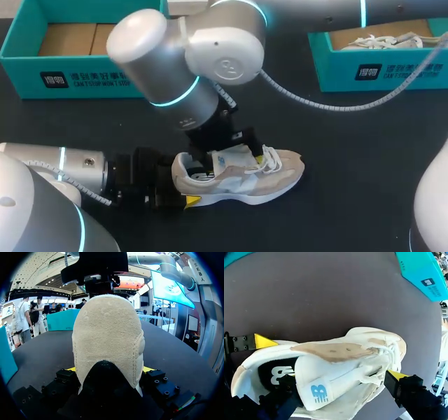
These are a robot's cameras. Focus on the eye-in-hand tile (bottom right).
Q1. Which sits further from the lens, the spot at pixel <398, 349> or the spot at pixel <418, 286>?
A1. The spot at pixel <418, 286>

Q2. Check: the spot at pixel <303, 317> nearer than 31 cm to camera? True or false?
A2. True

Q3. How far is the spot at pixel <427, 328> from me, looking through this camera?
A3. 29.6 cm

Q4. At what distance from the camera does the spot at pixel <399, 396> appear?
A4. 6.0 cm

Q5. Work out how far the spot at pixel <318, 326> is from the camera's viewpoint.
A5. 16.8 cm

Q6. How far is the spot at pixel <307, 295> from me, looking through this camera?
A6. 15.9 cm

